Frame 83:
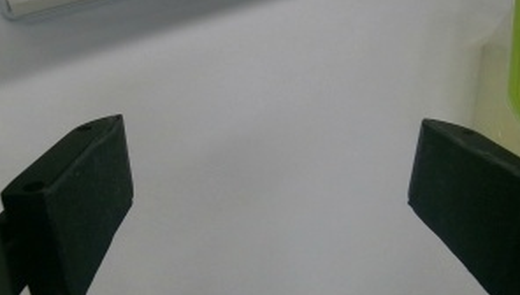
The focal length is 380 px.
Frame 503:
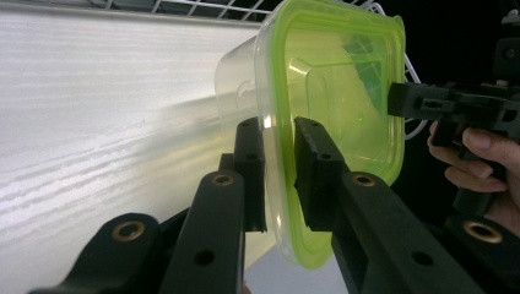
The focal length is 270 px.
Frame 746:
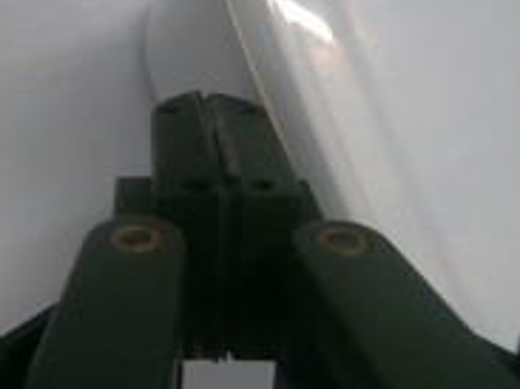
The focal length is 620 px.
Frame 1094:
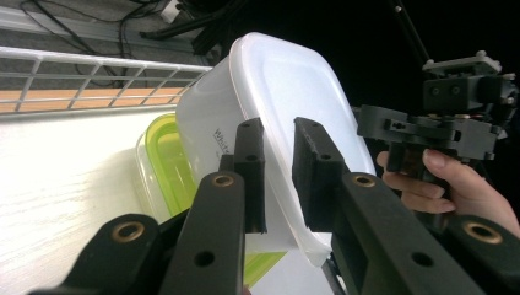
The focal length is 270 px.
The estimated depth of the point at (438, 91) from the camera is ten inches.
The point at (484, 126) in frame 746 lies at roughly six inches from the camera.
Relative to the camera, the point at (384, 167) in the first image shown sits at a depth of ten inches.
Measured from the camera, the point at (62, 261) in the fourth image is five inches away.
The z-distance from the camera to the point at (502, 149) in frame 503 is eight inches.
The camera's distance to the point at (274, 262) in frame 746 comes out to four inches.
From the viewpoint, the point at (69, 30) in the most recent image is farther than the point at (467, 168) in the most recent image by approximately thirty-two inches.
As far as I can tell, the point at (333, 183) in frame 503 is three inches from the camera.
